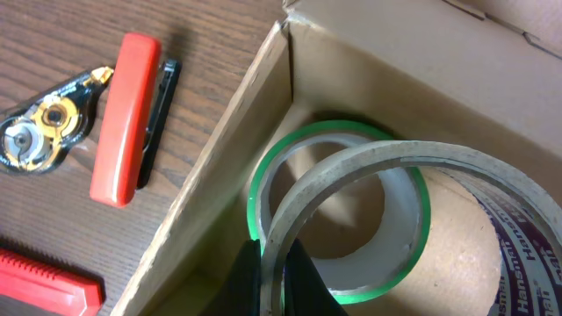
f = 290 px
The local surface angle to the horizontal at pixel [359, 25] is 33°.
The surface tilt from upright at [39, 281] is 83°.
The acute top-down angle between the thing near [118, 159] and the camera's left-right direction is 75°.
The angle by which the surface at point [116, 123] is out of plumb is 82°.
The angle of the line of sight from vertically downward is 4°.
